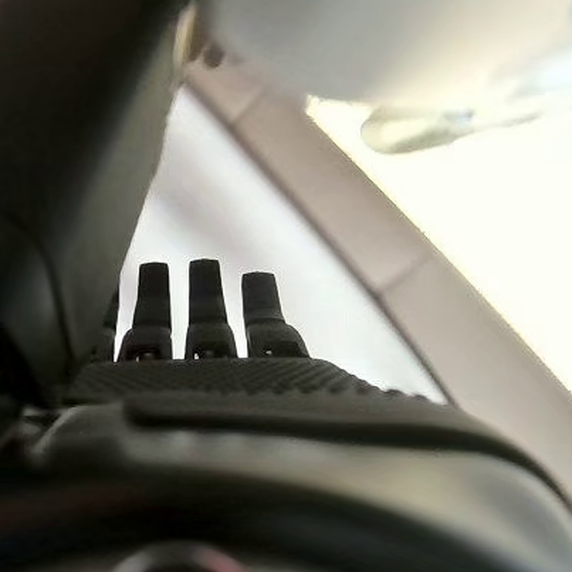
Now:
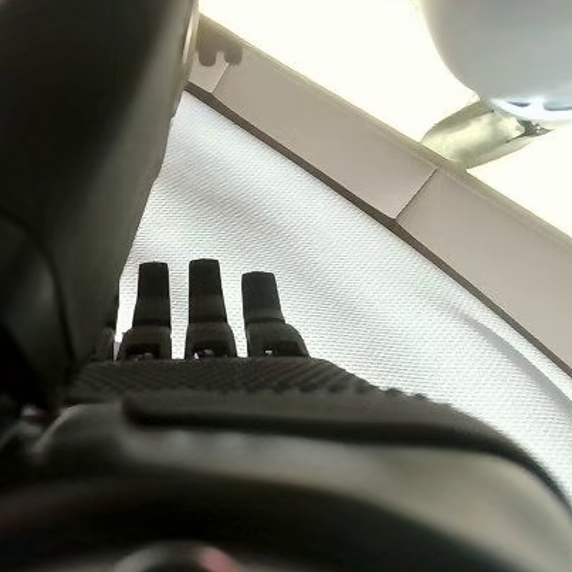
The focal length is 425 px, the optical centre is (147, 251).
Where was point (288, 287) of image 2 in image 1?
hidden
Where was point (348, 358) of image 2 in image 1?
hidden
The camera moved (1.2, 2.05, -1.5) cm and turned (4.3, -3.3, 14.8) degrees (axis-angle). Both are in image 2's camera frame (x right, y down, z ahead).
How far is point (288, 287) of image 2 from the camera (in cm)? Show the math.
Same point in image 1: hidden, so can't triangulate
Depth by eye ~ 33.7 cm
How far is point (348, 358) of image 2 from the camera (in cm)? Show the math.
Same point in image 1: hidden, so can't triangulate
Depth by eye ~ 30.9 cm
